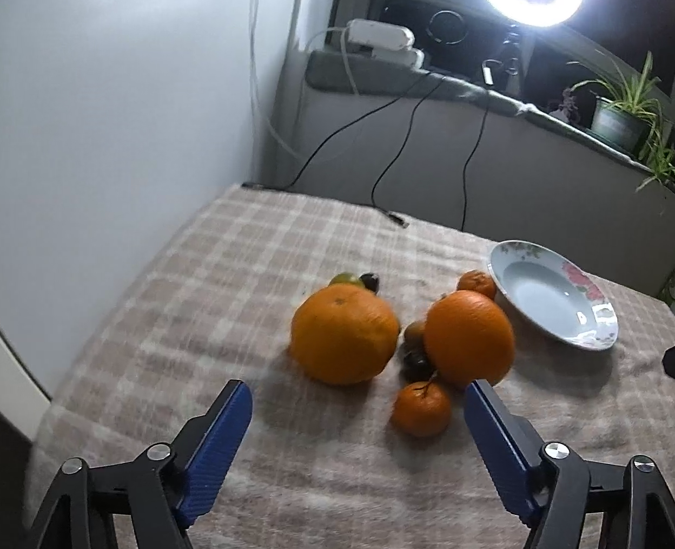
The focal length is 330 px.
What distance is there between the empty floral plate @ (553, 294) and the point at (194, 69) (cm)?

49.4 centimeters

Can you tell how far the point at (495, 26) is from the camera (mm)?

1037 millimeters

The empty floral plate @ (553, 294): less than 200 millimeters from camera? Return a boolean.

false

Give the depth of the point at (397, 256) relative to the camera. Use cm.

36.5 centimeters

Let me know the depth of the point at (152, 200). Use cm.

29.8 centimeters

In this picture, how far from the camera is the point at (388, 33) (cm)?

50.3 centimeters

